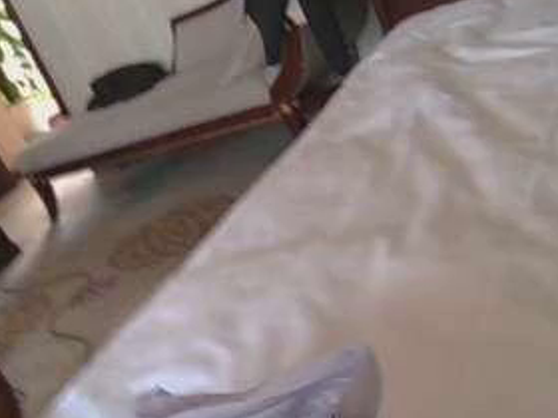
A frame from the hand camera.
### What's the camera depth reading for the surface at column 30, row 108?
Roughly 6.12 m.

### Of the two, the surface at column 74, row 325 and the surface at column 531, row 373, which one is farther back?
The surface at column 74, row 325.

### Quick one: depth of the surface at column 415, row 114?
Roughly 1.08 m.

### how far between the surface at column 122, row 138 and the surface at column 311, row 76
Roughly 0.99 m.

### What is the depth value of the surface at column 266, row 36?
Roughly 3.05 m.

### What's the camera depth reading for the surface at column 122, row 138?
Roughly 3.65 m.

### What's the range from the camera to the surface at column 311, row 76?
Roughly 3.18 m.

